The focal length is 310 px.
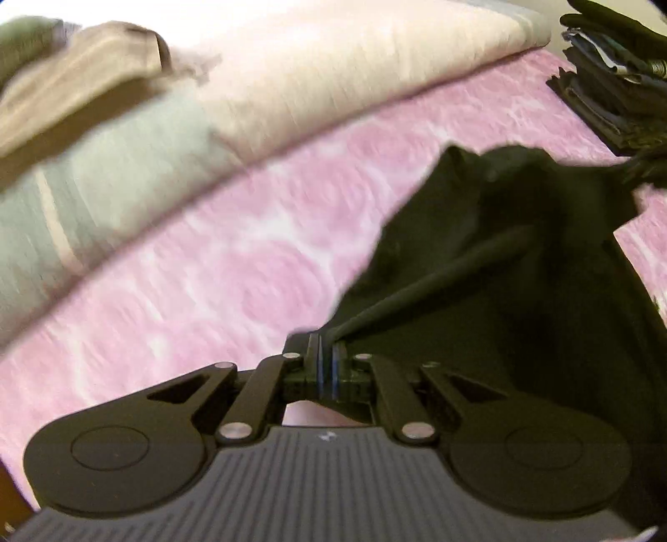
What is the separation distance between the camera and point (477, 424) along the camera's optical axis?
59 mm

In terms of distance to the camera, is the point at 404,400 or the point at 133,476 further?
the point at 404,400

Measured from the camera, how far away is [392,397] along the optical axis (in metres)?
0.077

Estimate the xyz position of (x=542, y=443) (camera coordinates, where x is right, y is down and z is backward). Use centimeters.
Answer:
(4.5, 3.7, -5.0)

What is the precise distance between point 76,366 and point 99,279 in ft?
0.359

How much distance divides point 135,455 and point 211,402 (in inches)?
1.05

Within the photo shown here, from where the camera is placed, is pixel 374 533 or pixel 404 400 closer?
pixel 374 533

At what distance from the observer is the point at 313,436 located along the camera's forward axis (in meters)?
0.060

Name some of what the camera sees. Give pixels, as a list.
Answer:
- pink patterned bed cover (217, 259)
- black garment (521, 259)
- beige garment (84, 71)

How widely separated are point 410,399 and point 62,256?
1.394 ft

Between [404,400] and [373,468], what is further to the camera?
[404,400]

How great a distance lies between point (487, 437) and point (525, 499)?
0.018 meters

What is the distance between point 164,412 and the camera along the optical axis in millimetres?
62

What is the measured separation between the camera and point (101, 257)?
1.045 ft

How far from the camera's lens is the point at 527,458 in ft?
0.156

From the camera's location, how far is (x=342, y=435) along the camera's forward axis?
0.202 ft

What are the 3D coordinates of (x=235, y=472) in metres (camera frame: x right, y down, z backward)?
(-0.018, 0.036, -0.048)

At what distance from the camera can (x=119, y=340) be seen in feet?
0.886
